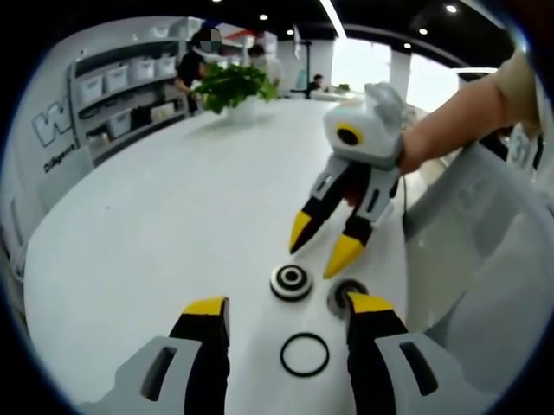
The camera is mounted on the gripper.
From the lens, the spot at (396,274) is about 19.2 centimeters away.
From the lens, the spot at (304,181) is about 34.9 centimeters away.
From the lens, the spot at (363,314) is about 7.7 centimeters away.
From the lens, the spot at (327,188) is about 20.2 centimeters away.
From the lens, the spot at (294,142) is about 52.9 centimeters away.
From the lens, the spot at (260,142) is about 52.9 centimeters away.
